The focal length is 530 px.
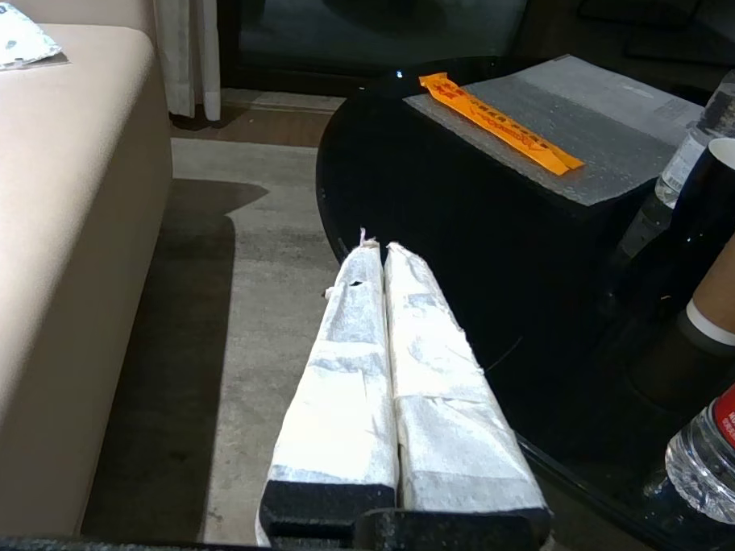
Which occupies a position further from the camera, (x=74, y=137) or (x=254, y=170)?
(x=254, y=170)

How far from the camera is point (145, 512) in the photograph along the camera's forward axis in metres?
0.683

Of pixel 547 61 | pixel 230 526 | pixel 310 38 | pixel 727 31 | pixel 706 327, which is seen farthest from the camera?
pixel 727 31

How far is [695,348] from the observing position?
46.6cm

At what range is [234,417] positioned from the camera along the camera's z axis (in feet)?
2.664

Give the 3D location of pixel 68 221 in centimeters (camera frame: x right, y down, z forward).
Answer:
(-28.3, -5.1, 47.2)

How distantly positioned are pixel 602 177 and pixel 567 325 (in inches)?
11.46

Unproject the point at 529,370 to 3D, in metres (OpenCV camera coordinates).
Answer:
(0.127, 0.075, 0.417)

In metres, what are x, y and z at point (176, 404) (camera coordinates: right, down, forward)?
(-0.309, 0.209, 0.810)

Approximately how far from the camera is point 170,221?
113.2 centimetres

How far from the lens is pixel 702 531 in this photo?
0.339 metres

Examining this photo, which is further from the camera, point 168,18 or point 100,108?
point 168,18

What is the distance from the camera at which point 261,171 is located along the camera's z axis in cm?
134.0

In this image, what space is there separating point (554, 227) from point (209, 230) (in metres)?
0.786

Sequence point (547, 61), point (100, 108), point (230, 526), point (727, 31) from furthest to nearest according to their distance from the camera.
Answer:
point (727, 31) → point (547, 61) → point (230, 526) → point (100, 108)

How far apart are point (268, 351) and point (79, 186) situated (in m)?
0.485

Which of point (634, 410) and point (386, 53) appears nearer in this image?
point (634, 410)

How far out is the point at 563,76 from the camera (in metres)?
0.930

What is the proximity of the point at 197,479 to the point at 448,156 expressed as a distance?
0.568 m

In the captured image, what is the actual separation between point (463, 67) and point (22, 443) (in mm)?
816

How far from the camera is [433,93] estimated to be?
2.484ft

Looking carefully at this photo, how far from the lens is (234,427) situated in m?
0.800

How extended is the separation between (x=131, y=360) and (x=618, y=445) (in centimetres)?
75.2
